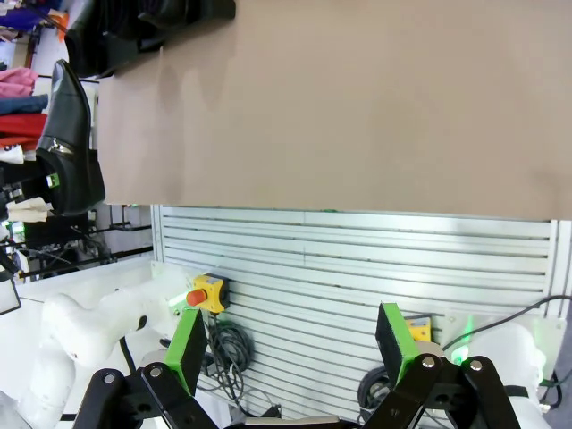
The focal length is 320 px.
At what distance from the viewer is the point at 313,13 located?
0.438 meters

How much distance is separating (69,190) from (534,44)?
0.704 m

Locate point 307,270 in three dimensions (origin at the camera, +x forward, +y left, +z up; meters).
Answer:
(0.668, -0.047, -0.103)

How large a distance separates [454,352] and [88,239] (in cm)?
316.0

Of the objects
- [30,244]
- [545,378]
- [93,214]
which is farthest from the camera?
[93,214]

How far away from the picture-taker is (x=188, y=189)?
0.629 meters

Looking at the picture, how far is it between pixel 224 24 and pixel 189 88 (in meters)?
0.148

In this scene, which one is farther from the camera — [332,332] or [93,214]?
[93,214]

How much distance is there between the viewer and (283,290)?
70.8cm

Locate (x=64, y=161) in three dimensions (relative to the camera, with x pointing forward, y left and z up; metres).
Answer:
(0.417, 0.343, 0.092)

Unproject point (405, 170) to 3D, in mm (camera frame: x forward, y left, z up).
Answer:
(409, -159, 67)

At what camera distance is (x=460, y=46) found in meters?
0.338

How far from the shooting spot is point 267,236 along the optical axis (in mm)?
711

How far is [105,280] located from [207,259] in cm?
57.3

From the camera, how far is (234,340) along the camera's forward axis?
78.3cm

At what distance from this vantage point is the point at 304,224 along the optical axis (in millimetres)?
659

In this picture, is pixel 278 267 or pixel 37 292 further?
pixel 37 292

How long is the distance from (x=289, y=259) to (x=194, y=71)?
1.433ft

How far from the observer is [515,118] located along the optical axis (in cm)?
31.9

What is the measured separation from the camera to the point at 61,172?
16.50 inches

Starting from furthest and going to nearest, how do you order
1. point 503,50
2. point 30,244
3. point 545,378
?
point 30,244, point 545,378, point 503,50

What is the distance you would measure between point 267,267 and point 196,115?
361mm

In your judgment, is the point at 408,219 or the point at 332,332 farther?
the point at 332,332
